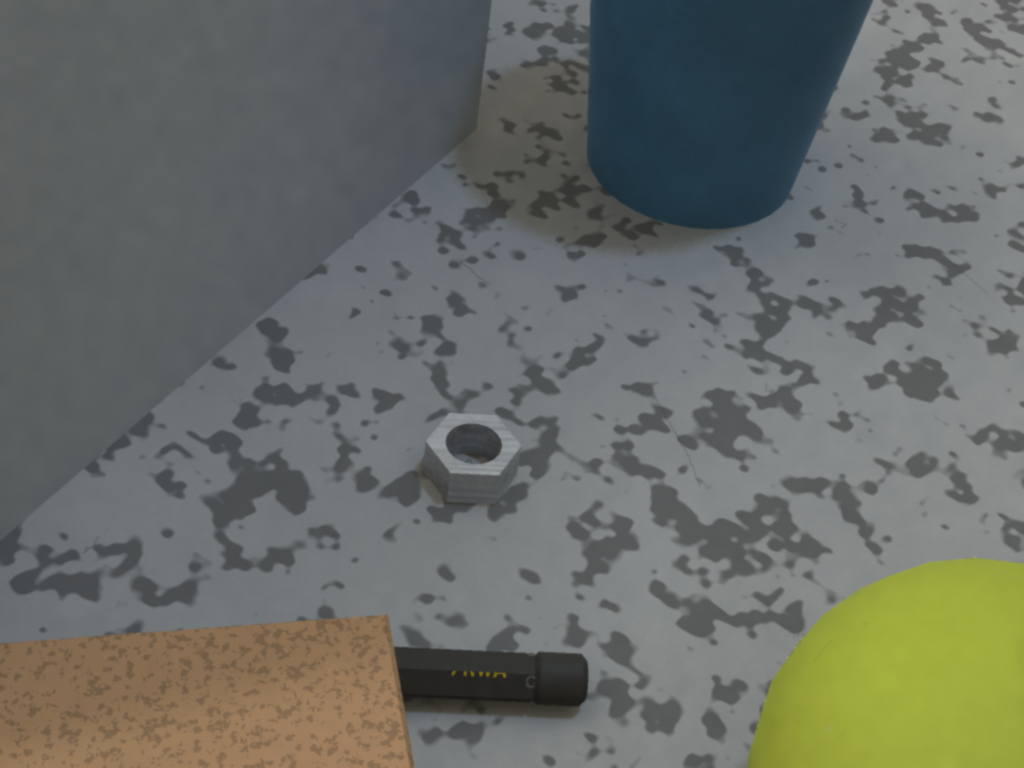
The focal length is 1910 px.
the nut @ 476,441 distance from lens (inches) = 14.8
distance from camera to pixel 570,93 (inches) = 18.5
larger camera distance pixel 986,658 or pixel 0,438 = pixel 0,438
